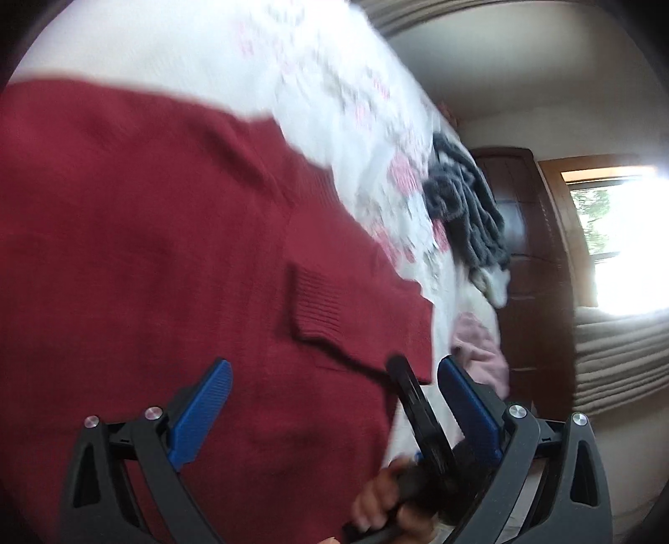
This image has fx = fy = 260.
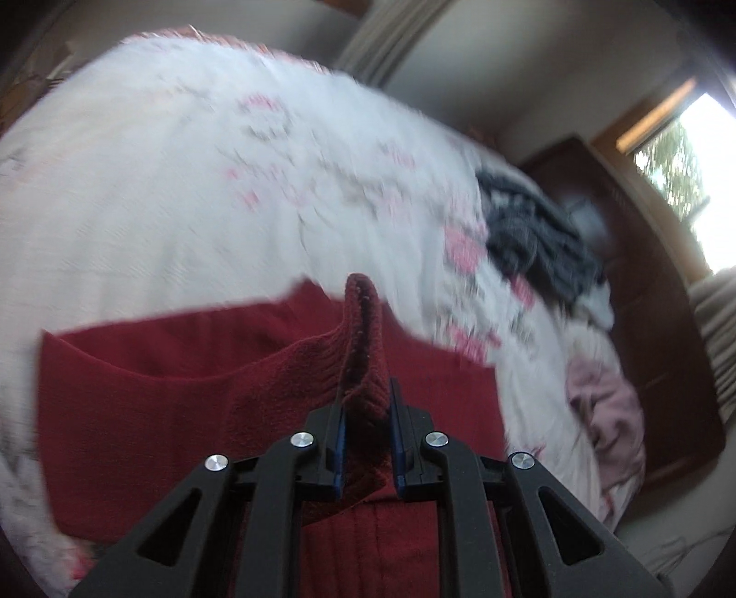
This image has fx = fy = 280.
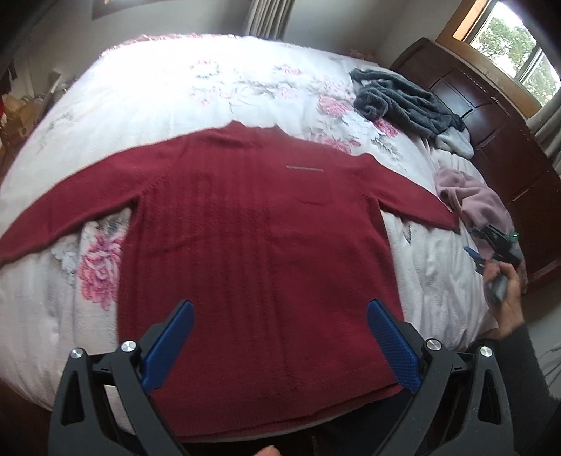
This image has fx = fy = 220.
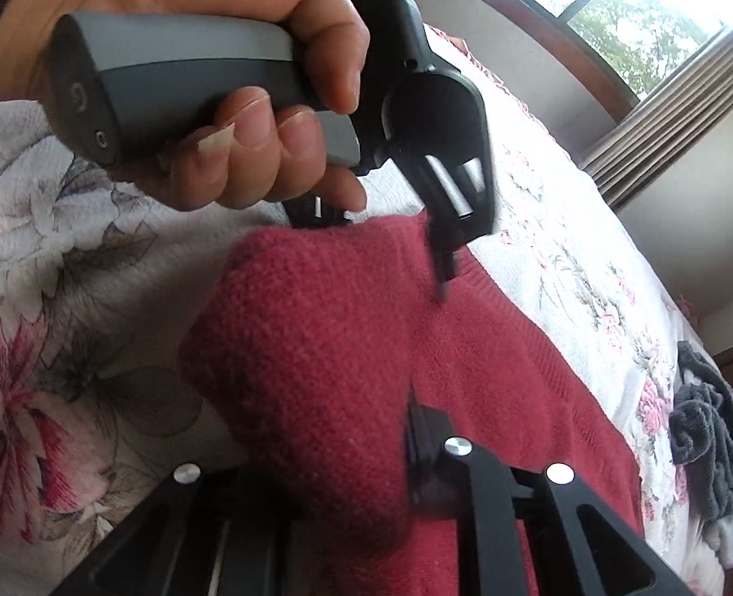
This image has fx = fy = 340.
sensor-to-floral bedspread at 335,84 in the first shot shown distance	397 millimeters.
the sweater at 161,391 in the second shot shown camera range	180 millimeters.
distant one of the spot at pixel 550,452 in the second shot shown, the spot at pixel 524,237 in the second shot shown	The spot at pixel 524,237 in the second shot shown.
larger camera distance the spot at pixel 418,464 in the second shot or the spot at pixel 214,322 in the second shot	The spot at pixel 214,322 in the second shot.
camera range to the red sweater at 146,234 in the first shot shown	136 millimeters.
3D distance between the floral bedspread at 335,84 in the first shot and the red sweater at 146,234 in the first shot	467 millimeters.
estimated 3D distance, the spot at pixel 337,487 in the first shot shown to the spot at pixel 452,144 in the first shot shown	1107 millimeters.
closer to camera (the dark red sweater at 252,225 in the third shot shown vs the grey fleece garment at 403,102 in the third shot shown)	The dark red sweater.
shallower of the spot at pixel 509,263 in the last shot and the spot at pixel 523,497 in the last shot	The spot at pixel 523,497 in the last shot.
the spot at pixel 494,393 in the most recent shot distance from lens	211 millimeters.
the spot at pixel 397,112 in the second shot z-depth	838 millimeters.
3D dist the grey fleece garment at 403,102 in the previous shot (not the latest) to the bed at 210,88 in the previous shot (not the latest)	756 millimeters.
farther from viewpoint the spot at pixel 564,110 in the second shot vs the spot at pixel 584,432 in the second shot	The spot at pixel 564,110 in the second shot.
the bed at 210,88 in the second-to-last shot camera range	550 millimeters.
